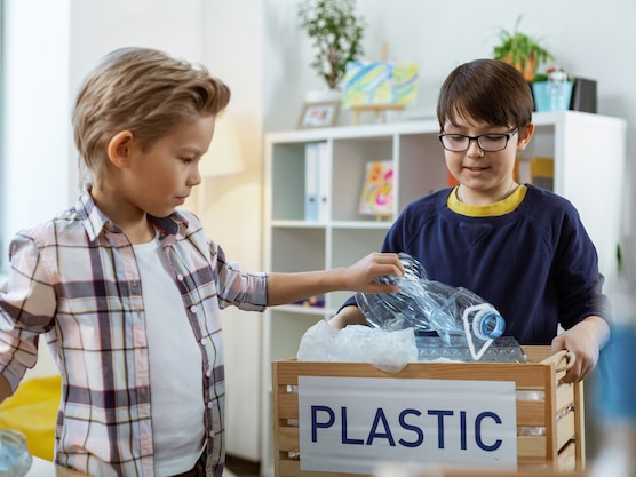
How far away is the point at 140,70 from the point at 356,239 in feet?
7.95

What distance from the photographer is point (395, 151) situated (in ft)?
10.4

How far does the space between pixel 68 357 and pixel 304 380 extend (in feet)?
1.08

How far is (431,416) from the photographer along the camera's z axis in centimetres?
116

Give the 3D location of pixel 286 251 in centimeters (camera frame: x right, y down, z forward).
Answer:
(-14, 6, 371)

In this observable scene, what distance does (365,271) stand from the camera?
1.33m

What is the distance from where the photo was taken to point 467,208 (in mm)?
1468

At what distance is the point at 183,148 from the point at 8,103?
8.92 feet

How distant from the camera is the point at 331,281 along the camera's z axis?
4.45ft

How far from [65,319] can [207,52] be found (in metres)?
2.95

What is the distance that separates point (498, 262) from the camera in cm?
141

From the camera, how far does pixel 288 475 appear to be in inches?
48.8

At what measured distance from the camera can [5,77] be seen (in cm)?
362

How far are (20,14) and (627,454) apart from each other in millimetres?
3536

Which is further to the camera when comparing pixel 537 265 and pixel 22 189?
pixel 22 189

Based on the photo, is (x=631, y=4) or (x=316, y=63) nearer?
(x=631, y=4)

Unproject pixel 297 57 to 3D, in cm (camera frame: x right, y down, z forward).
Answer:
(-9, -82, 386)

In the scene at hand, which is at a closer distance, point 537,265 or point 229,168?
point 537,265

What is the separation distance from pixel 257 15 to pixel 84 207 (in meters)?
2.70

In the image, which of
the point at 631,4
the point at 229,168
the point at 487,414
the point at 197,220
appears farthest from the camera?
the point at 229,168

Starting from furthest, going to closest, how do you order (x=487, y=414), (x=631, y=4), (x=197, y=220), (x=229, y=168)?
(x=229, y=168), (x=631, y=4), (x=197, y=220), (x=487, y=414)

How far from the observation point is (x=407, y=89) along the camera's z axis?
3.32m

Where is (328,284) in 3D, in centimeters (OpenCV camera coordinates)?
(2, 7, 136)
